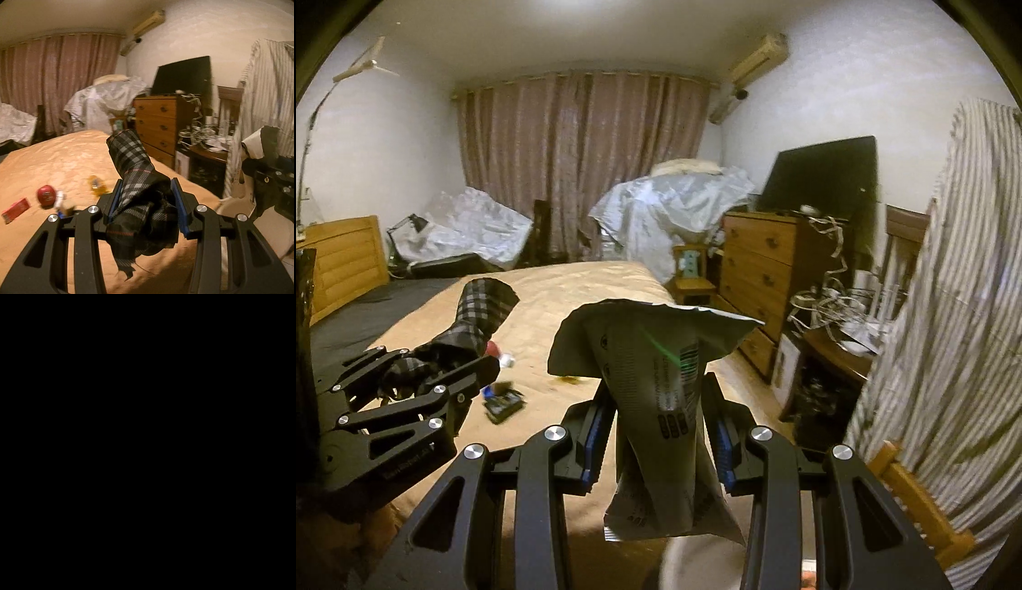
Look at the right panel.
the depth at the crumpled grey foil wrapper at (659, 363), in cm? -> 9.1
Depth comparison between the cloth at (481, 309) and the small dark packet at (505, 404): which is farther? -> small dark packet
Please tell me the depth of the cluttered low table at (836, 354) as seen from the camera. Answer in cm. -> 75.4
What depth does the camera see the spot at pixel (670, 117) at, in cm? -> 234.1
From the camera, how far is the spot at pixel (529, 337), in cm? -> 66.4
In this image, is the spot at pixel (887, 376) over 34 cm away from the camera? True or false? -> true
